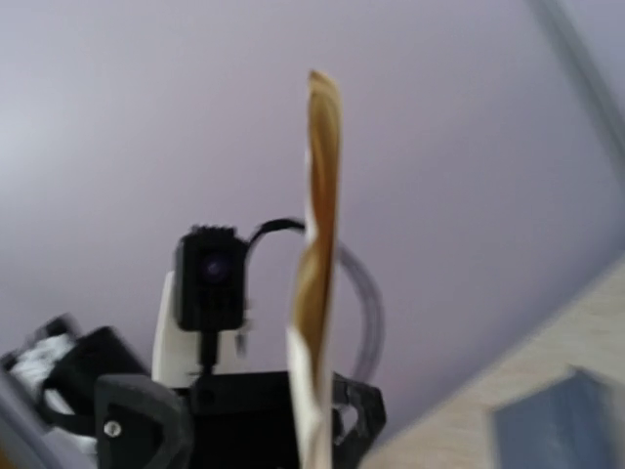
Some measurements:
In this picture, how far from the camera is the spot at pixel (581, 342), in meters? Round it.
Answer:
Approximately 0.61 meters
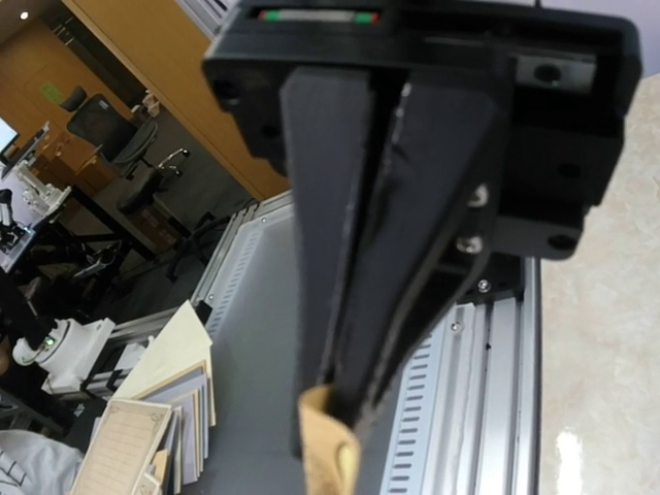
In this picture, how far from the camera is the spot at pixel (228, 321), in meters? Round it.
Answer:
Approximately 0.76 meters
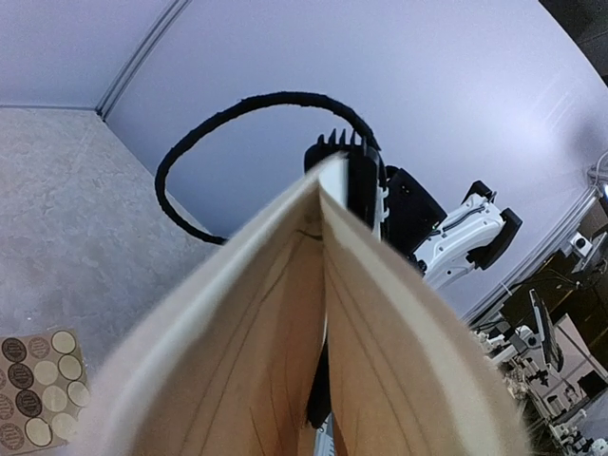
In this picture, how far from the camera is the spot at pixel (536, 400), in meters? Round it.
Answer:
Approximately 2.68 meters
